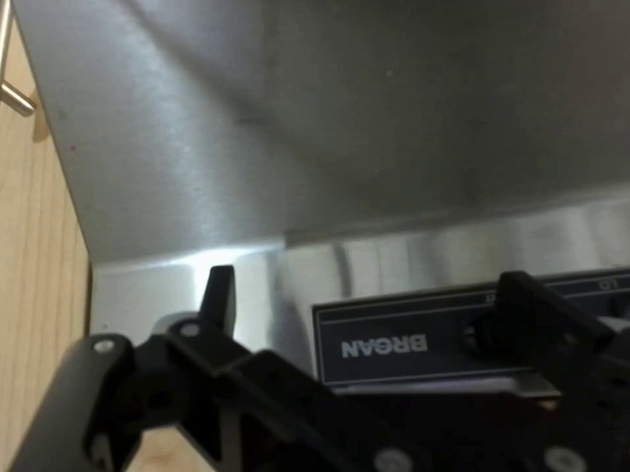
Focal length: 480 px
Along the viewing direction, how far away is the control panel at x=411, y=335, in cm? 17 cm.
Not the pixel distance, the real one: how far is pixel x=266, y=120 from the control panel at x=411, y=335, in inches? 4 in.
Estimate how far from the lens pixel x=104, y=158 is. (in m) 0.16 m.
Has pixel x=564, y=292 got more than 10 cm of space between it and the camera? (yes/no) Yes.
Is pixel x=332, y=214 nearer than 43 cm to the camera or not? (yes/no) Yes.
